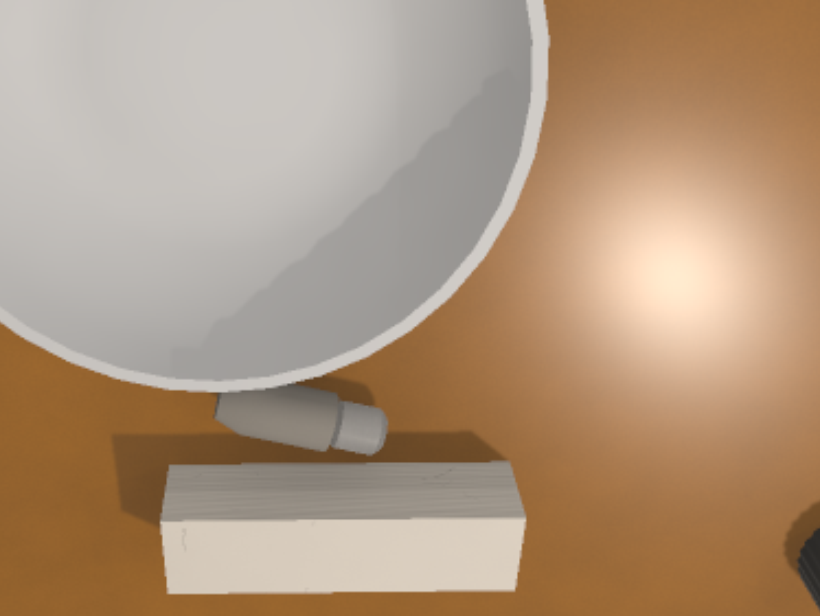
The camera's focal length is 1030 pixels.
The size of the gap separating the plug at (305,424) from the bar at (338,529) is 1.0 centimeters.
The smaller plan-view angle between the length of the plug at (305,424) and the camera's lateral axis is 18 deg.
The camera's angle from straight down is 30 deg.
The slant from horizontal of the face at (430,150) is 44 deg.
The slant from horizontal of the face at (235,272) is 38 deg.
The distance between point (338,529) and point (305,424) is 2.9 centimeters.
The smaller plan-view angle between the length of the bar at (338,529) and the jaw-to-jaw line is 0 deg.
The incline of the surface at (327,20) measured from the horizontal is 0 deg.
